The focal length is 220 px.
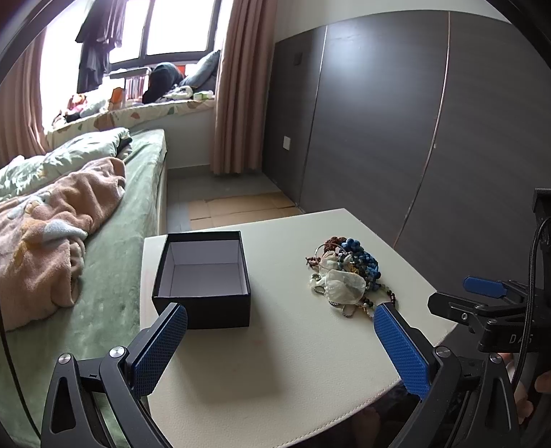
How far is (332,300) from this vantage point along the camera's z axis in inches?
10.78

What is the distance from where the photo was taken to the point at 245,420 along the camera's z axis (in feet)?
0.47

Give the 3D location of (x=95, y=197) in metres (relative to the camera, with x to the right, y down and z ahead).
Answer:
(-0.406, -0.069, 0.378)

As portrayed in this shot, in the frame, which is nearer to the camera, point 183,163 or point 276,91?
point 276,91

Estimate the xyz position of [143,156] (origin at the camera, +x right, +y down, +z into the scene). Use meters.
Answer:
(-0.551, -0.289, 0.781)

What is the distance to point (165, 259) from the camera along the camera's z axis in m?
0.25

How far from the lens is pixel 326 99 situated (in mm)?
1006

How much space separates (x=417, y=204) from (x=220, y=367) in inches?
29.61

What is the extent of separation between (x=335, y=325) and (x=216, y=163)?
160.4cm

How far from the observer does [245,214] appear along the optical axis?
1.32m

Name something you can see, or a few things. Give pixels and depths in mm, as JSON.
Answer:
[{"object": "bed", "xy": [112, 222], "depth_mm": 379}, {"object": "open black box", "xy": [204, 277], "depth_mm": 294}, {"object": "white table", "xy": [278, 353], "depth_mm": 213}, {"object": "dark wardrobe wall", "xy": [422, 133], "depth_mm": 582}]

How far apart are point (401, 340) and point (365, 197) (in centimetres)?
90.1

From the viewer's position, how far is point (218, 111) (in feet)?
4.66

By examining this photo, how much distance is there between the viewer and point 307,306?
0.28 meters

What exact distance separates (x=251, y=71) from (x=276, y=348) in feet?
5.63

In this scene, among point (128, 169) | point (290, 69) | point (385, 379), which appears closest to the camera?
point (385, 379)

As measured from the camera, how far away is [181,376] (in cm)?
17.2
